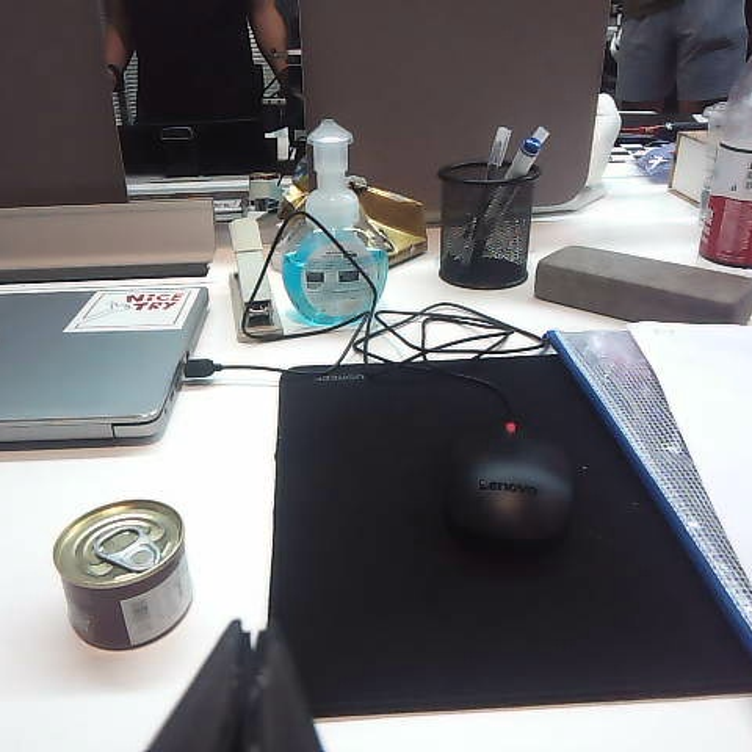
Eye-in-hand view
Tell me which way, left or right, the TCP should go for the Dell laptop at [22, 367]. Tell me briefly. Going by the photo, left.
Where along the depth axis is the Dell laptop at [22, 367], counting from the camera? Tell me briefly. Around 489 mm.
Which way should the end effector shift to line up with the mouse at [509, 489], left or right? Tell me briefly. right
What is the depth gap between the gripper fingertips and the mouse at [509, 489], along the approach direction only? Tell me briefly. Roughly 194 mm.
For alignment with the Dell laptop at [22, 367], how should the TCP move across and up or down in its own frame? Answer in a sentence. It's 204 mm left and 170 mm down.
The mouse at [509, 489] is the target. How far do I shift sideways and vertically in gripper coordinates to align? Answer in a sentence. Shift 92 mm right and 137 mm down.
